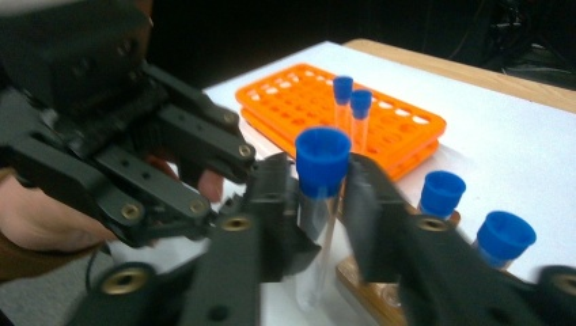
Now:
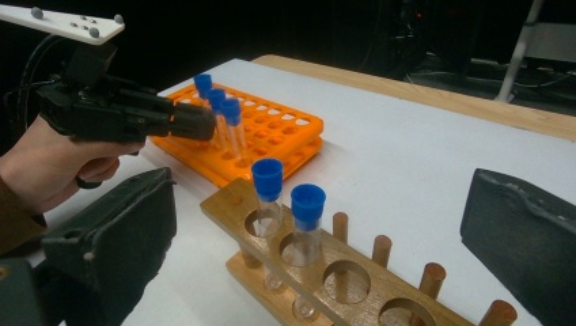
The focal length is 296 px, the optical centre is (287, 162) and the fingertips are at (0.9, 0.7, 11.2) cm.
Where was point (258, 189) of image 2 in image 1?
[431, 206]
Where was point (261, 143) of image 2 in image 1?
[373, 139]
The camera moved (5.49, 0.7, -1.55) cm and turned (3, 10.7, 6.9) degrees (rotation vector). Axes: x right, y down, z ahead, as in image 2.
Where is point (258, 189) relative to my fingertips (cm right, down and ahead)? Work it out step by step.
Match in image 1: (431, 206)
Lens distortion: small
Corrected for the turn = (431, 206) rotated by (-3, -10.7, -6.9) degrees = (373, 205)
Disparity in x = 373 - 258 = 115 px
Pixels from centre = 373 - 287 = 86 px
Depth = (focal length * move right - pixels from centre * move ahead) / disparity = (296 * 5.49 - 86 * (-1.55)) / 115 = (1625.04 - (-133.3)) / 115 = 1758.34 / 115 = 15.3 cm
Right of the camera = (x - centre x) * depth / focal length = (258 - 287) * 15.3 / 296 = -1.5 cm
Down from the camera = (y - centre y) * depth / focal length = (189 - 162) * 15.3 / 296 = 1.4 cm
Offset = (right, down, depth) - fingertips = (-1.5, 1.4, 15.3) - (0.9, 0.7, 11.2) = (-2.4, 0.7, 4.1) cm
Is that point where the fingertips would close? no
